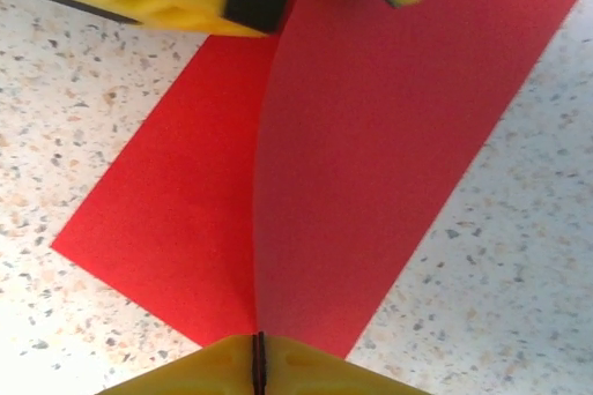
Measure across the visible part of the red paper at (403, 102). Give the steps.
Actual size ≈ 8.0 cm
Opposite edges: (286, 28), (477, 150)
Size in the image = sqrt((477 - 286)^2 + (150 - 28)^2) = 227 px
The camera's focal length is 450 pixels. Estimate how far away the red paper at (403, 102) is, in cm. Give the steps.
Depth = focal length * actual size / size in the image = 450 * 8.0 / 227 = 15.9 cm
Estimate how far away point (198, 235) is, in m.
0.144
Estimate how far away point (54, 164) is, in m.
0.137
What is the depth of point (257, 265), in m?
0.144
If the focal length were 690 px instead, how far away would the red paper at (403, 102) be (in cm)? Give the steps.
Depth = focal length * actual size / size in the image = 690 * 8.0 / 227 = 24.3 cm
